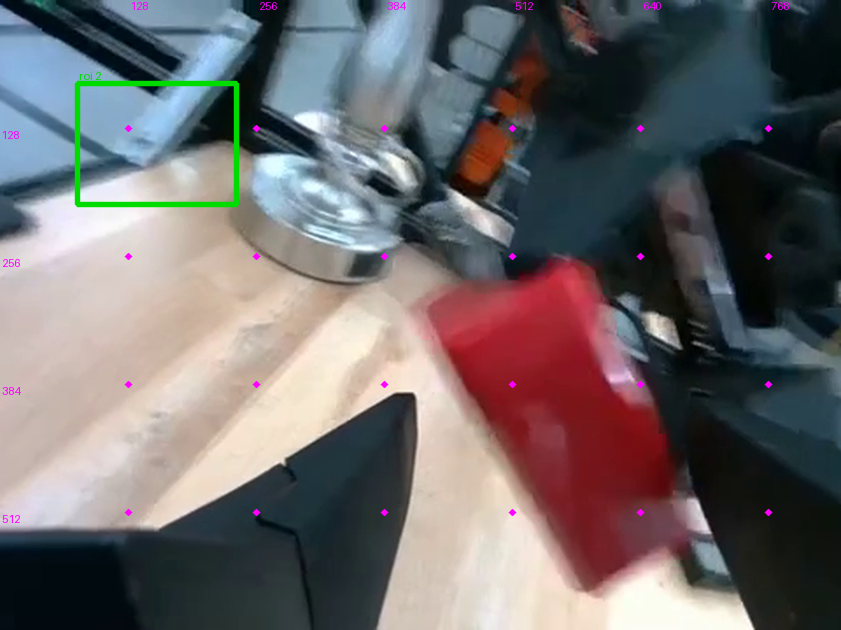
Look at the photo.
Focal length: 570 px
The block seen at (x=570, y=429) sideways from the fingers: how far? right 0.002 m
